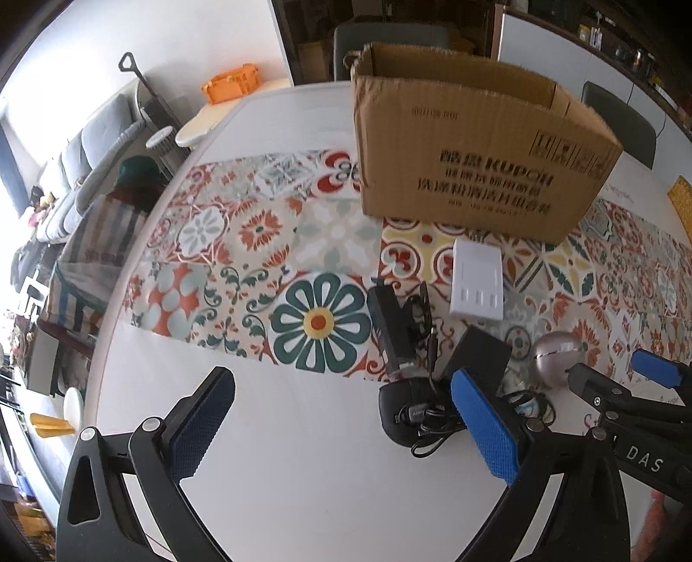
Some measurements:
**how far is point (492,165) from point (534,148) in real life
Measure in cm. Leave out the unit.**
4.0

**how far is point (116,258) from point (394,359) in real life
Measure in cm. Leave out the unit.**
48.7

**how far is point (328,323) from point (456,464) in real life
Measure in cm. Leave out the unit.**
16.3

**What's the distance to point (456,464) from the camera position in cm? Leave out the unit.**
16.6

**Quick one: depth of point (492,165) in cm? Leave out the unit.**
16.7

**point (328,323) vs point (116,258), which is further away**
point (116,258)

